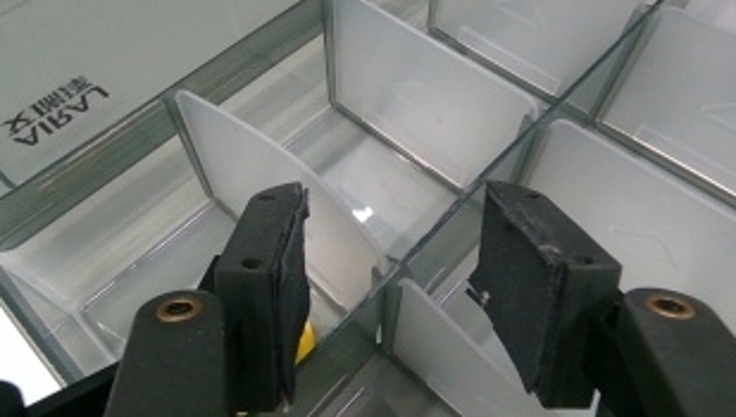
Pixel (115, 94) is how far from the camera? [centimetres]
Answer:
About 17.0cm.
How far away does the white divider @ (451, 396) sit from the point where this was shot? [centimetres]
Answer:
11.1cm, roughly.
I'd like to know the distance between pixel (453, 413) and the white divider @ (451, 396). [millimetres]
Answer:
Around 7mm, point to point.
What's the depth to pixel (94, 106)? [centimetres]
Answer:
I'd estimate 16.8cm.
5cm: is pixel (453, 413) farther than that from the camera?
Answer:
Yes.
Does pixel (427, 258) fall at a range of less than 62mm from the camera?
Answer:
No.
